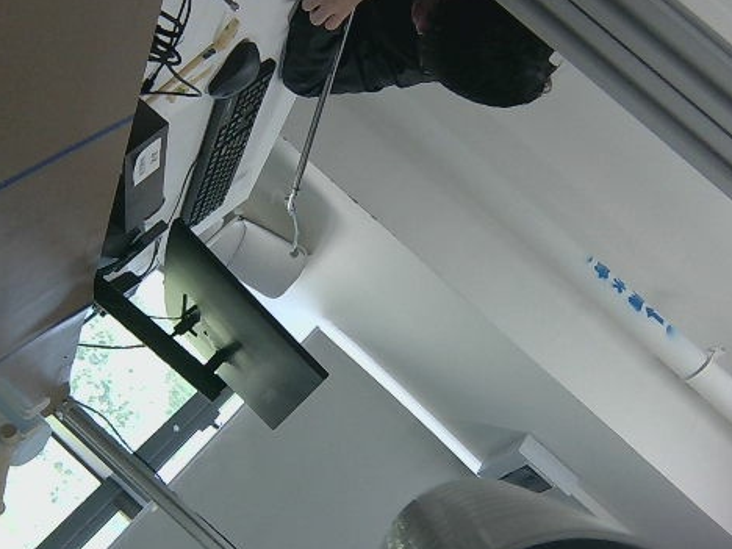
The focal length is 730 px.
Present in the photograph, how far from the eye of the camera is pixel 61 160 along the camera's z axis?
721 mm

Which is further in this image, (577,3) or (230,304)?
(230,304)

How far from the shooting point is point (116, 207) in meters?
1.06

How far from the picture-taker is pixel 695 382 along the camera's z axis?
8.151ft

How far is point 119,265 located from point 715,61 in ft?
3.46

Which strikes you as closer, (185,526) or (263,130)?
(185,526)

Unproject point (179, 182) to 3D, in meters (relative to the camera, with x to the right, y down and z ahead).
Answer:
(-0.349, -0.173, 1.352)

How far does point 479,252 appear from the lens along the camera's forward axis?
2505mm

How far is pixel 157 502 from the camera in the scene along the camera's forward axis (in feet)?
4.34

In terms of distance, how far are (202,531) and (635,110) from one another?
3.693ft

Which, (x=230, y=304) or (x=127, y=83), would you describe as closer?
(x=127, y=83)

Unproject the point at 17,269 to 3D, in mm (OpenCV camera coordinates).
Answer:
(-397, -5, 816)

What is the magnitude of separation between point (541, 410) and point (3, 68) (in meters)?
2.24

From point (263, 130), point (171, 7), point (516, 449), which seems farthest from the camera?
point (516, 449)

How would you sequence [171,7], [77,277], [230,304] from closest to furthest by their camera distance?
[171,7] < [77,277] < [230,304]

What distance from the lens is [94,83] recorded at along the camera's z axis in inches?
26.45

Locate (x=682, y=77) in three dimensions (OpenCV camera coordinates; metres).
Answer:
(0.187, -0.117, 0.442)

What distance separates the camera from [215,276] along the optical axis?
105.0 centimetres

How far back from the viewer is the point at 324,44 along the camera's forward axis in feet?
4.13

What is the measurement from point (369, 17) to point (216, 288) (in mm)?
619

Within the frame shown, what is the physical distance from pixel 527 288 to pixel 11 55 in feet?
7.00

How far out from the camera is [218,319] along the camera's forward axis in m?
1.15

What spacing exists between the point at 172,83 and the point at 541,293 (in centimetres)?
175.5
